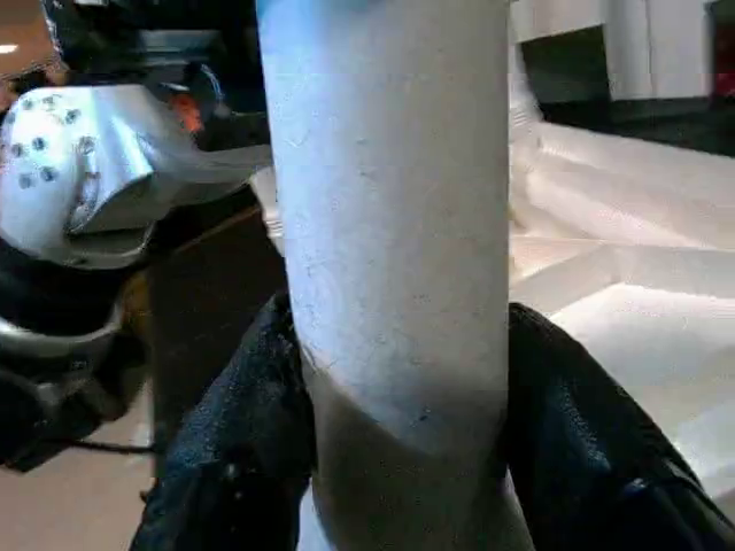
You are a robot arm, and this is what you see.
- camera to the leg at (391, 230) distance pls
(in centimeters)
- approx. 7.1 centimeters
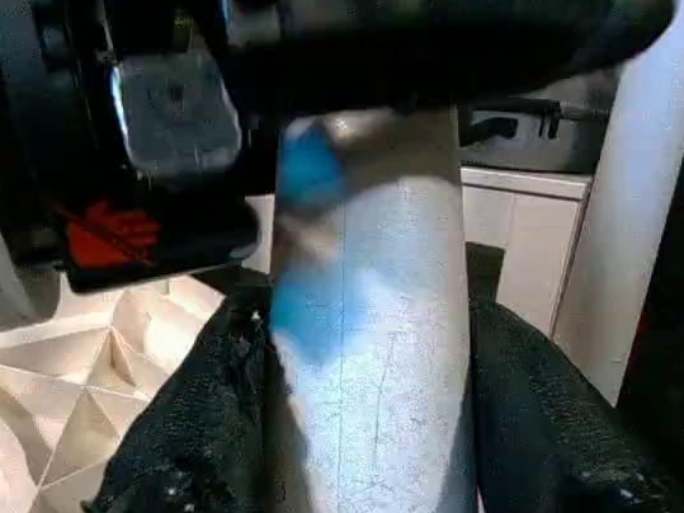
- camera to point (382, 319) distance pls
(in centimeters)
- approx. 8.8 centimeters
